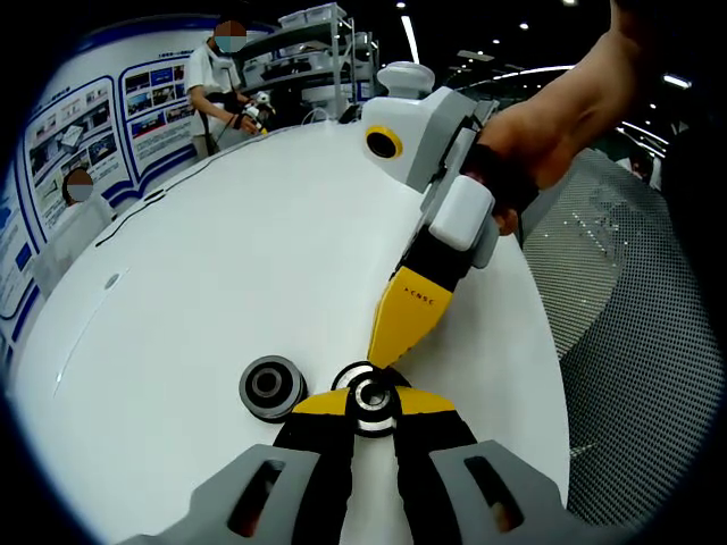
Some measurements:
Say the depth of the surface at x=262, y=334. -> 6.8 inches.
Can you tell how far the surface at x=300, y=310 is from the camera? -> 7.5 inches.
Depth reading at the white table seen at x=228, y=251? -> 10.1 inches.
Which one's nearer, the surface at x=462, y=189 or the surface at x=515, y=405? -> The surface at x=462, y=189.
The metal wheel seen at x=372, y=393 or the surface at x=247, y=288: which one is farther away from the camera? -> The surface at x=247, y=288.
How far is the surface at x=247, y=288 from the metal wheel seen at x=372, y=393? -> 6.0 inches.
